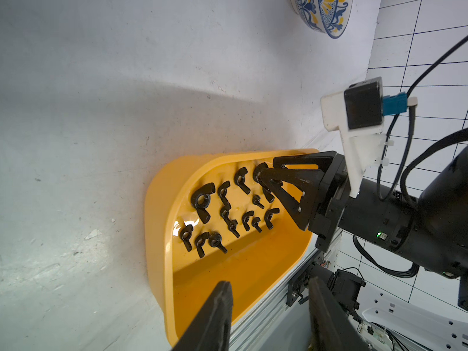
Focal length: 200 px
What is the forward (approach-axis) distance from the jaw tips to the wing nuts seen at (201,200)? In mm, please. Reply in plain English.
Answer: The fingertips would draw even with the wing nuts seen at (201,200) after a forward move of 113 mm.
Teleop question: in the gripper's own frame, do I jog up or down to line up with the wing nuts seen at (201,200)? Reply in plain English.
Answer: In the gripper's frame, pointing straight at the wing nuts seen at (201,200) requires the gripper to move down.
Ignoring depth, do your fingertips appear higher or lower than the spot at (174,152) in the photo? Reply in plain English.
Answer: The fingertips are lower in the photo.
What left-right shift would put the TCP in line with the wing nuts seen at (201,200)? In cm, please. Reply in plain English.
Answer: Compared with the fingertips, the wing nuts seen at (201,200) sits off to the side by 6.5 cm to the left.
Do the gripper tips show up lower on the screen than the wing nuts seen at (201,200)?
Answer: Yes.
